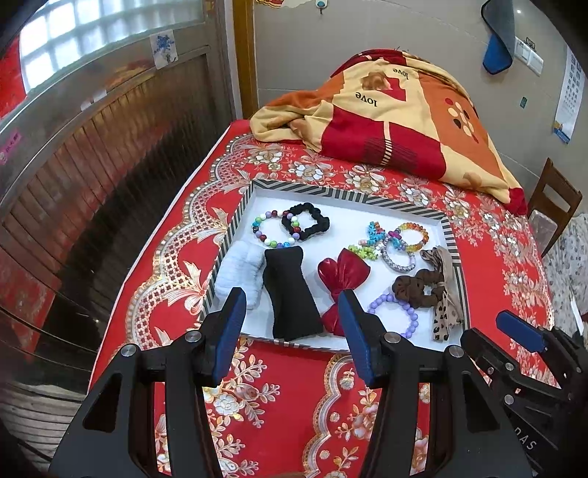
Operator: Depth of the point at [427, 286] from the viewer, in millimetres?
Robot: 272 mm or so.
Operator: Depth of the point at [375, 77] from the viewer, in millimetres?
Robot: 472 mm or so.
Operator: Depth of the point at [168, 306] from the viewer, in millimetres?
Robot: 261 mm or so.
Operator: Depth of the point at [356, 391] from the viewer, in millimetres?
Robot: 210 mm or so.
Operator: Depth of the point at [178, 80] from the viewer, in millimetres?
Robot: 387 mm or so.
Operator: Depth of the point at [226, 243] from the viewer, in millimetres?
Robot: 283 mm or so.
